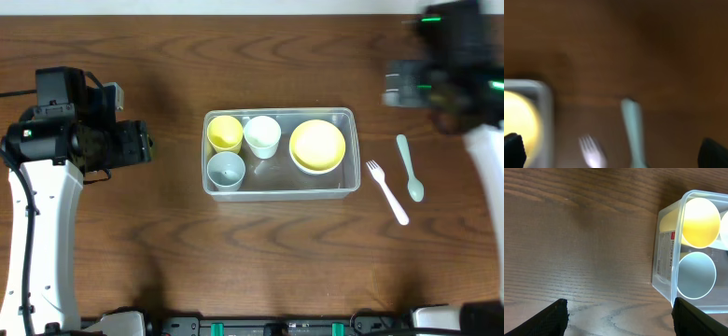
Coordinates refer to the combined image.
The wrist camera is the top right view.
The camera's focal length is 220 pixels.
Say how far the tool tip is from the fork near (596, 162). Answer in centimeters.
29.7 cm
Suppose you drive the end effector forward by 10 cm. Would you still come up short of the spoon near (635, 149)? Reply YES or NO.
YES
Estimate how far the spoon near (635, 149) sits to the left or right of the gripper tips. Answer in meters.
Right 0.046 m
